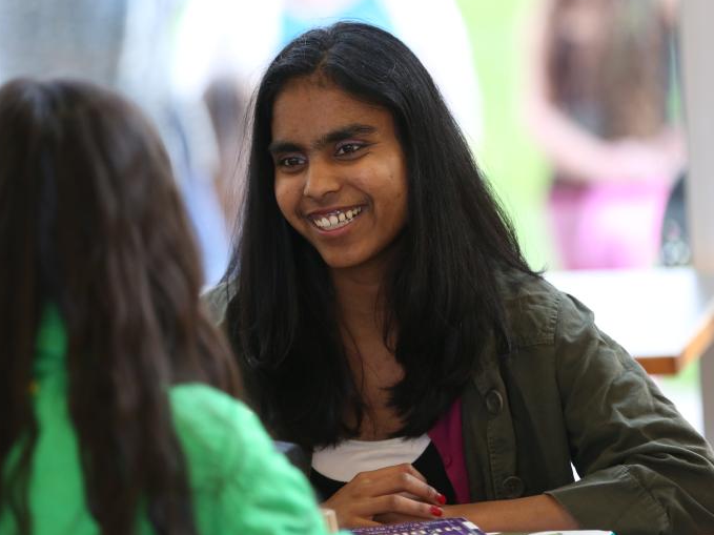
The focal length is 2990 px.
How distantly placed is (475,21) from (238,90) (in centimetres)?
74

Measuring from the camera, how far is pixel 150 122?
7.18 feet

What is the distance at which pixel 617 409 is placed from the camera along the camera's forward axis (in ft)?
11.8

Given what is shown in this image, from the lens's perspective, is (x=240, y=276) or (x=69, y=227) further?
(x=240, y=276)

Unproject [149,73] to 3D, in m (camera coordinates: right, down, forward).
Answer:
(-0.52, -0.48, 7.45)

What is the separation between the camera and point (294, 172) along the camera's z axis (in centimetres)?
399

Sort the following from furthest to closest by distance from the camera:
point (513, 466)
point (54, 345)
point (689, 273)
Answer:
point (689, 273) > point (513, 466) > point (54, 345)

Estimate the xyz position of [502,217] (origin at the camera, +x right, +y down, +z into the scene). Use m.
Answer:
(0.20, -0.07, 4.05)

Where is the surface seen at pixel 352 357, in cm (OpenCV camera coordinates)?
(-1, 12, 400)

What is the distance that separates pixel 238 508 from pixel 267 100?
204cm

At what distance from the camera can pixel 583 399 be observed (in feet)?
12.0

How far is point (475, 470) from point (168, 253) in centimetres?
166

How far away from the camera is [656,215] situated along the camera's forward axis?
6.63 m

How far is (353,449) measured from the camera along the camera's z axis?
3825 mm

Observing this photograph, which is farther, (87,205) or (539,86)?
(539,86)

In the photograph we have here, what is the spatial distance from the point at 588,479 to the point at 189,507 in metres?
1.46

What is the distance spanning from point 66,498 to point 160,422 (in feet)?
0.26

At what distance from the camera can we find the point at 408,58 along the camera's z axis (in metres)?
3.95

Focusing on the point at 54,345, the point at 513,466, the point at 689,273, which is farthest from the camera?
the point at 689,273

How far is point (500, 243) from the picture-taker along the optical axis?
3987 mm

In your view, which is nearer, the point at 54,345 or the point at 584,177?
the point at 54,345

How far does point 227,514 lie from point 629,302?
3831 millimetres

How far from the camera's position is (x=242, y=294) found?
4071 mm
